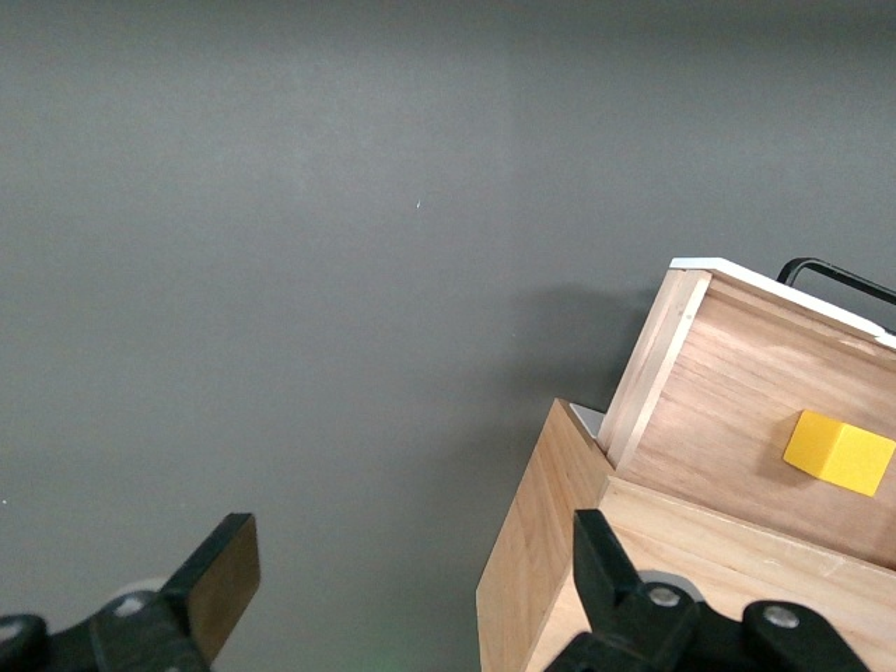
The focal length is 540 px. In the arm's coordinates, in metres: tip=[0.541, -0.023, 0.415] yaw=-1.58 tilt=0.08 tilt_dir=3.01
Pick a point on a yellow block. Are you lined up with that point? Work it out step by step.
Yellow block: pixel (842, 454)
Where the gripper would land: (446, 334)
Gap right in the image ≈ 0.314 m
Gap up in the image ≈ -0.075 m
Image right, in the arm's axes = (cos(yaw), sin(yaw)) = (cos(-1.58), sin(-1.58)) = (-0.009, -1.000)
Image up, in the arm's axes = (-sin(yaw), cos(yaw)) = (1.000, -0.009)
Move = gap right * image right + gap up * image up = 0.314 * (-0.009, -1.000) + (-0.075) * (1.000, -0.009) = (-0.078, -0.313) m
Goal = tip + move = (0.541, -0.023) + (-0.078, -0.313) = (0.463, -0.336) m
Length of the move = sqrt((-0.078)^2 + (-0.313)^2) = 0.323 m
Lined up (within 0.02 m)? 0.323 >= 0.02, so no
